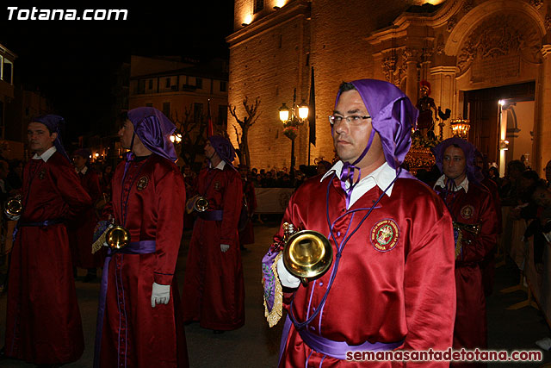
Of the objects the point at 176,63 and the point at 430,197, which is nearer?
the point at 430,197

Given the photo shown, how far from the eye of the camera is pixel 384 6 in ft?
76.0

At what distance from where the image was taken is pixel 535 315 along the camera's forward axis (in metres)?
6.73

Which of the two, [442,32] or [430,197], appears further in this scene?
[442,32]

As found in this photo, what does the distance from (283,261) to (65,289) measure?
3294 mm

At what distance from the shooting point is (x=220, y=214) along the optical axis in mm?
5840

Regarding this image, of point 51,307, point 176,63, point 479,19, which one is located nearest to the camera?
point 51,307

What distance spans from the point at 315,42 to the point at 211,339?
26.5 meters

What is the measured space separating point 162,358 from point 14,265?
191 centimetres

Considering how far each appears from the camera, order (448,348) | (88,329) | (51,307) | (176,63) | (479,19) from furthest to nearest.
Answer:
(176,63) → (479,19) → (88,329) → (51,307) → (448,348)

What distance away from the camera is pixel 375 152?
2.29 m

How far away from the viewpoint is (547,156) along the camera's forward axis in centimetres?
1430

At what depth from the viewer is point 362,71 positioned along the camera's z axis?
2431cm

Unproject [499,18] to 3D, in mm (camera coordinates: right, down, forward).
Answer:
(7848, -5784, 16172)

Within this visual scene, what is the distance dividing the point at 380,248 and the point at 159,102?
187ft

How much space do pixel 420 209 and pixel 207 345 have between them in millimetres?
3997

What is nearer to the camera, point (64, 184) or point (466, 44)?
point (64, 184)

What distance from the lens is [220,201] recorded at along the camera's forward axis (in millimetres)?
5863

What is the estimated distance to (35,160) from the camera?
4555mm

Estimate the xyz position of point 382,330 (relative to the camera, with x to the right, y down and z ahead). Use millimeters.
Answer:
(481, 657, 2074)

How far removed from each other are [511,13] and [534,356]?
45.6 ft

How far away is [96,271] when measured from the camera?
904 centimetres

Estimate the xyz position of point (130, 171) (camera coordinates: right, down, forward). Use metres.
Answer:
(-1.19, -0.10, 3.79)
